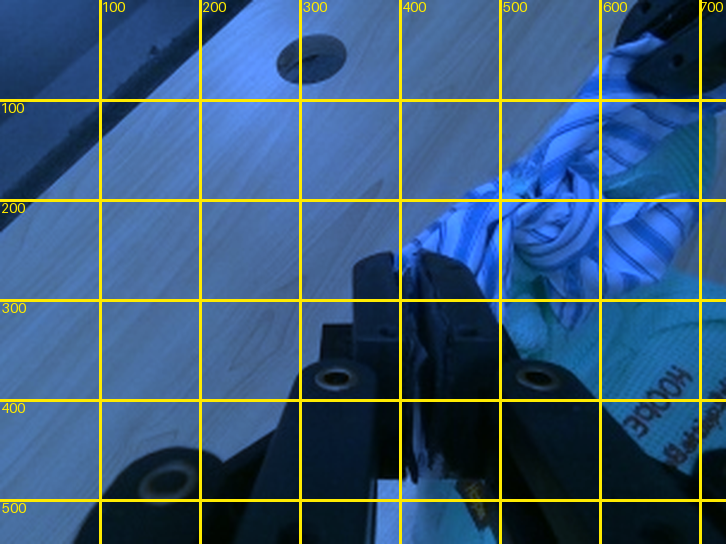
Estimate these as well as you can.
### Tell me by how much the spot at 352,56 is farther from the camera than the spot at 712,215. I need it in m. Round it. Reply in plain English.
The additional distance from the camera to the spot at 352,56, beyond the spot at 712,215, is 0.09m.

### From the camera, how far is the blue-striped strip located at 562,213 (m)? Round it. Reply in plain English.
The range from the camera to the blue-striped strip located at 562,213 is 0.12m.

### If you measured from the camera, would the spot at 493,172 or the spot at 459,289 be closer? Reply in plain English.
Of the spot at 493,172 and the spot at 459,289, the shallower in depth is the spot at 459,289.

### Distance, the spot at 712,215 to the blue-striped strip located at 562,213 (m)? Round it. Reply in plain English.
A string stretched from the spot at 712,215 to the blue-striped strip located at 562,213 would measure 0.19m.

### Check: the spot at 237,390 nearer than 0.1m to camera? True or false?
false

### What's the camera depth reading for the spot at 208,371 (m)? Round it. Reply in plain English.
The spot at 208,371 sits 0.26m from the camera.

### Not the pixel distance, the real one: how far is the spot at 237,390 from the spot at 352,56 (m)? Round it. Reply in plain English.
The vector from the spot at 237,390 to the spot at 352,56 has a length of 0.23m.

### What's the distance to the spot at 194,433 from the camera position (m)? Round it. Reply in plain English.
The photo places the spot at 194,433 at a depth of 0.24m.

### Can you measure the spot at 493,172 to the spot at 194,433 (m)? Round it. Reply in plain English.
The distance of the spot at 493,172 from the spot at 194,433 is about 0.21m.

